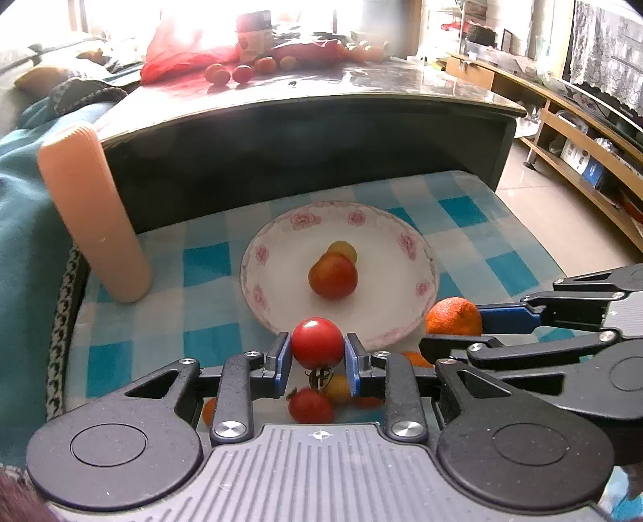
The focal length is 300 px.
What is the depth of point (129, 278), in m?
0.259
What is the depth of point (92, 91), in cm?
42.6
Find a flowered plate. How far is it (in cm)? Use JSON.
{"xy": [417, 256], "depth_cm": 29.4}
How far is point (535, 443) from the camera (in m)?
0.046
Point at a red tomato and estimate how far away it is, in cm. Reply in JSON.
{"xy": [318, 342], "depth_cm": 14.2}
